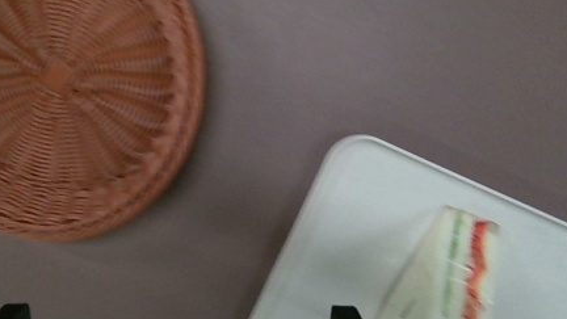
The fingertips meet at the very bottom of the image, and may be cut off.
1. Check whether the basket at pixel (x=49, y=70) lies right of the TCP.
No.
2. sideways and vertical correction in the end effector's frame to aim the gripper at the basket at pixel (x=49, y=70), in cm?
15.2 cm left; 7.2 cm up.
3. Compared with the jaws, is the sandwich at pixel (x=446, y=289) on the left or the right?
Right.
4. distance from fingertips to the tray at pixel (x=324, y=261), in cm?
~33.1 cm.
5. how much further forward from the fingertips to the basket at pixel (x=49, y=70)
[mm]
~341 mm.
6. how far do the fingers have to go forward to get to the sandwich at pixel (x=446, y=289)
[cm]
~26.1 cm.
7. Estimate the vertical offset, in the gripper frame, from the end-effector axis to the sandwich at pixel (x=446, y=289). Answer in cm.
11.5 cm down.
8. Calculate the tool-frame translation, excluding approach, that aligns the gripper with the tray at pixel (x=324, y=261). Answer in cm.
10.9 cm right; 10.3 cm down.
